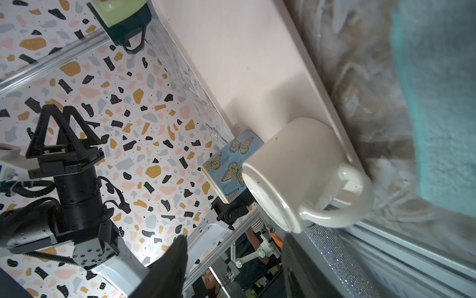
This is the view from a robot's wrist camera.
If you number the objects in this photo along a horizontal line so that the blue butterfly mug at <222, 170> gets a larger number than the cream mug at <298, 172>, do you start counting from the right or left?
right
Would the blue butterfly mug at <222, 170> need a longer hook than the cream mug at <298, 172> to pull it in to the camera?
yes
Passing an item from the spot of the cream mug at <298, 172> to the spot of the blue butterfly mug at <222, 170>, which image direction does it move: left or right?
left
